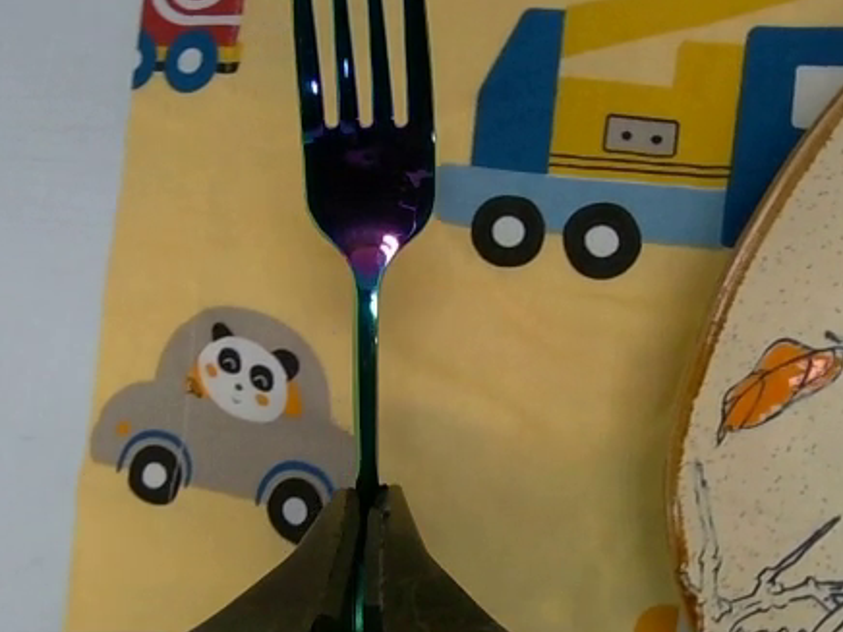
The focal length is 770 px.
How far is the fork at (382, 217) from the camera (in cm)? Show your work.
Physical size ~ 2.0 cm
Edge pixels: (315, 223), (429, 214)
Size in pixels = sqrt((429 - 315)**2 + (223 - 214)**2) = 114 px
Depth = focal length * physical size / size in pixels = 770 * 2.0 / 114 = 13.5 cm
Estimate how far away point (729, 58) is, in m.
0.17
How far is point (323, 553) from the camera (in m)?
0.10
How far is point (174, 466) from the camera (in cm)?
21.8
